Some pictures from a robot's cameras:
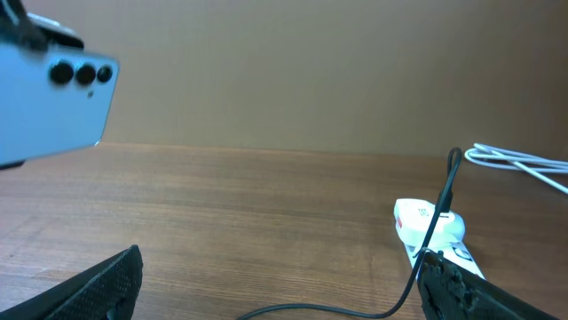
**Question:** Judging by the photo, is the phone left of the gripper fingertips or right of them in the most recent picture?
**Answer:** Left

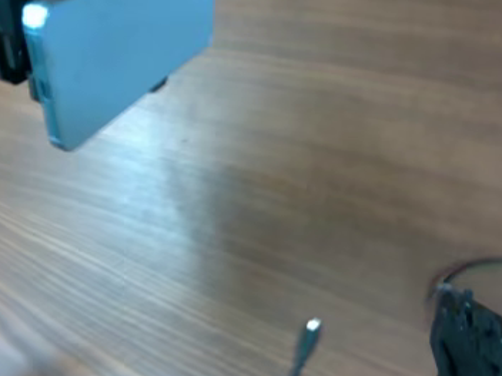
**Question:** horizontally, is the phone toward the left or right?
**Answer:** Left

